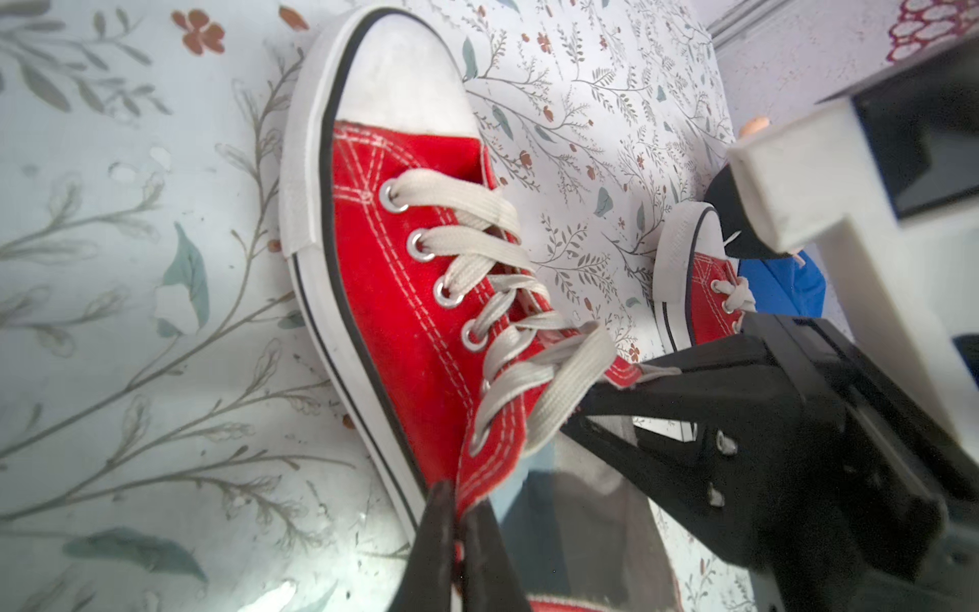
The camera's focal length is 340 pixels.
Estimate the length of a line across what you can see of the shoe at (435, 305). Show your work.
True size ≈ 13.3 cm
Endpoints: (298, 78), (525, 452)
Size in pixels = √((525 − 298)² + (452 − 78)²) = 437 px
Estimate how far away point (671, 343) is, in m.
0.272
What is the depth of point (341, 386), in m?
0.112
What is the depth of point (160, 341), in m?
0.100
